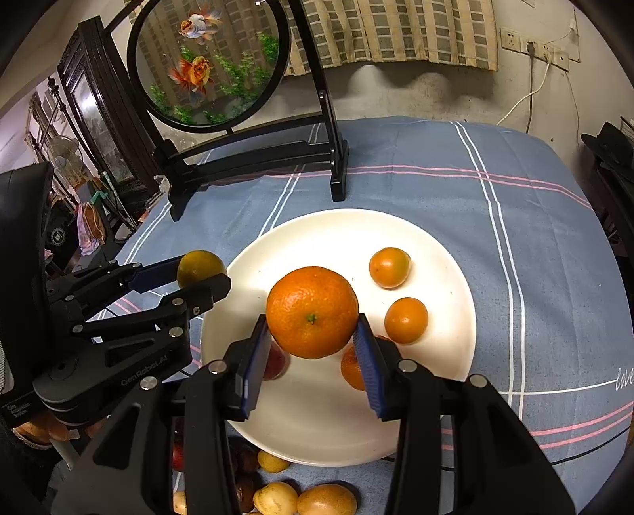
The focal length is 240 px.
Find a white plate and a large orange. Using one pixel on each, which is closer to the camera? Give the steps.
White plate: at (309, 419), depth: about 17.3 cm
Large orange: at (311, 304), depth: about 10.0 cm
Comparison: 10.0 < 17.3
Closer to the camera: large orange
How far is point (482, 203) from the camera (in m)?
0.249
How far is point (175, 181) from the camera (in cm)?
43.5
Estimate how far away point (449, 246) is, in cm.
23.4
